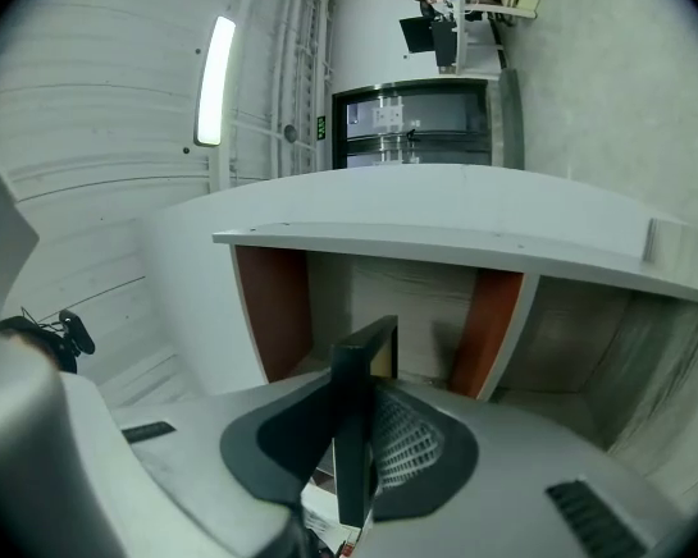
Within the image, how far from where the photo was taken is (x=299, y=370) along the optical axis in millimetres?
328

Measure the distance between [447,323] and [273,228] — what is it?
0.269 m

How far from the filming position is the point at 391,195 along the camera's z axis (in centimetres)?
23.0

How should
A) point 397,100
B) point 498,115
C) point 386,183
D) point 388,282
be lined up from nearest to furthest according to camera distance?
point 386,183
point 388,282
point 498,115
point 397,100

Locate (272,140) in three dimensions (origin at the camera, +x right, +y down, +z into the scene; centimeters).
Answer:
(-82.9, -146.0, 169.8)

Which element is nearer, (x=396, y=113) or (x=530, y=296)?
(x=530, y=296)

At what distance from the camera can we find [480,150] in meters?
1.846

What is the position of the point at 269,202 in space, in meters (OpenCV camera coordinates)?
(-0.147, -0.139, 0.327)

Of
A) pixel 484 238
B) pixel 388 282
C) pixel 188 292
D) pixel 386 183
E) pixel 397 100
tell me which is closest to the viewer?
pixel 484 238

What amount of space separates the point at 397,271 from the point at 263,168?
2.145m

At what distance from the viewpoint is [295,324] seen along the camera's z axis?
1.058ft

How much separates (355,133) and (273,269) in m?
3.039

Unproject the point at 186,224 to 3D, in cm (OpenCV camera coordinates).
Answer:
(-52.4, -16.9, 50.5)

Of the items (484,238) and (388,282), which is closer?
(484,238)

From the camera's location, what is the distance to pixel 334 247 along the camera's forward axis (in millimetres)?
145

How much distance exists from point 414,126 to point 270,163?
1.908 meters

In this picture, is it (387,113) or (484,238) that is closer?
(484,238)

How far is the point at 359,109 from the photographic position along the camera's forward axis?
2257mm

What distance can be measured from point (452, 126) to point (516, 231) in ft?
9.148

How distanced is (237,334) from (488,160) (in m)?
2.996

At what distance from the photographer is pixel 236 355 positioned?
61.7 centimetres

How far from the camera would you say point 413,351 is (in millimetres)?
297

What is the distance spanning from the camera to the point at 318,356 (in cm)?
36.4
